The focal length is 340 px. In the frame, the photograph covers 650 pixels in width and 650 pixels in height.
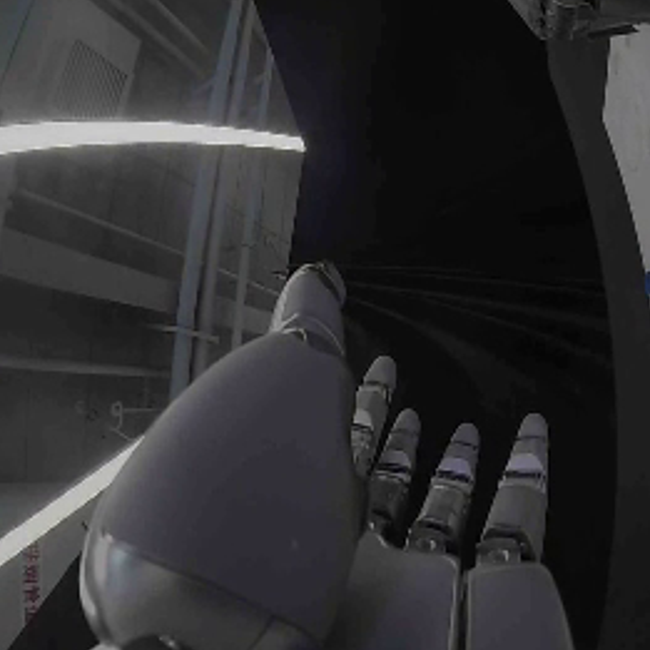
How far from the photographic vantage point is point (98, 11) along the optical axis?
170.2 centimetres

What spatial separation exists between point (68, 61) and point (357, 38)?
1.95 meters

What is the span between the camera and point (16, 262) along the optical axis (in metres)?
1.43

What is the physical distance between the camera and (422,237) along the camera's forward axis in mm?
1379

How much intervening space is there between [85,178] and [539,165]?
2.45m

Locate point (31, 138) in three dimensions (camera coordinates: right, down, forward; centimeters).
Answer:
(-116.1, -61.2, 96.1)

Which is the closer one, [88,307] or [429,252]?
[429,252]

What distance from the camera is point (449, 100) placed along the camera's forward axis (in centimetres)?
119.2

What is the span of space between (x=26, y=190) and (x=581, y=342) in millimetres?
2669

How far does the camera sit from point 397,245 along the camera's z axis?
4.763ft

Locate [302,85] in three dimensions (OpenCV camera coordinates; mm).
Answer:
(-91, -941, 1524)

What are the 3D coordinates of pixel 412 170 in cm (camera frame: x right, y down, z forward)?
(39.5, -54.5, 144.5)

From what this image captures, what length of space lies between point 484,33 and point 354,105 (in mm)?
667

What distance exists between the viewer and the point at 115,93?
6.342ft

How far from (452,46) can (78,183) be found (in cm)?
215.5

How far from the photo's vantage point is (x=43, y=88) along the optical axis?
149.7 cm

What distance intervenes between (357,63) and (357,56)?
32mm

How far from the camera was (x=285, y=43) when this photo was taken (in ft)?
4.50

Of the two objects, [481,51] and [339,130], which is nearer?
[481,51]

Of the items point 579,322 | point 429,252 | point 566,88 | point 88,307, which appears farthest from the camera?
point 88,307

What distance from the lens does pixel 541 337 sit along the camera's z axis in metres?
0.94

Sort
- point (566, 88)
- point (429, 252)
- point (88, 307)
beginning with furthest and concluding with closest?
point (88, 307) > point (429, 252) > point (566, 88)
